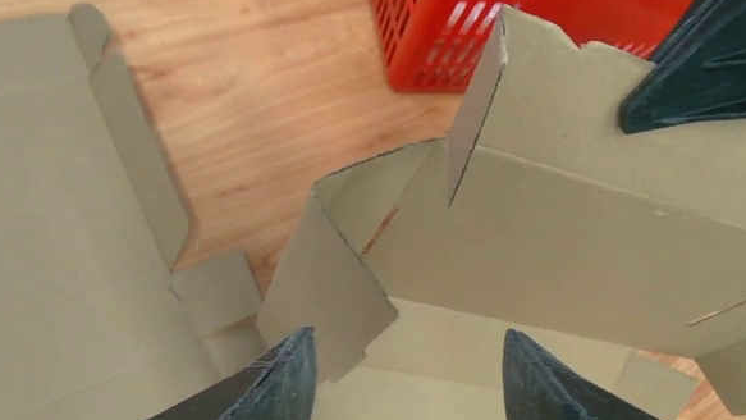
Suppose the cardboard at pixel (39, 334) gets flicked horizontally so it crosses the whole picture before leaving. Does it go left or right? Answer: Right
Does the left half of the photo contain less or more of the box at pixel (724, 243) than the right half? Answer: Less
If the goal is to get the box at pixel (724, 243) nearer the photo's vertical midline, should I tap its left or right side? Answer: Right
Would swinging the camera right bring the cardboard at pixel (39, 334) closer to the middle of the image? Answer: No
